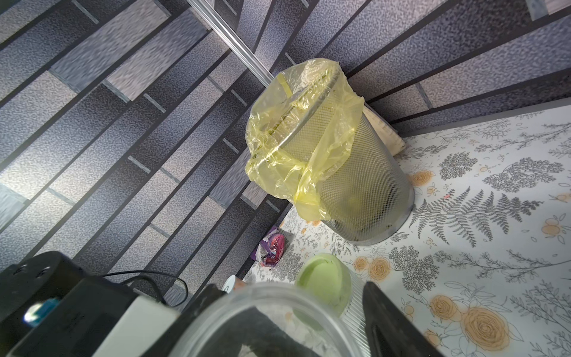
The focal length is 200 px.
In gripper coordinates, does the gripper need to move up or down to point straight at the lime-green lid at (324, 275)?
down
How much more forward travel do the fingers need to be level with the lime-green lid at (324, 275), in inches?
4.6
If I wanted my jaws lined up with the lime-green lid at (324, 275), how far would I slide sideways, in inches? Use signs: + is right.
1.8
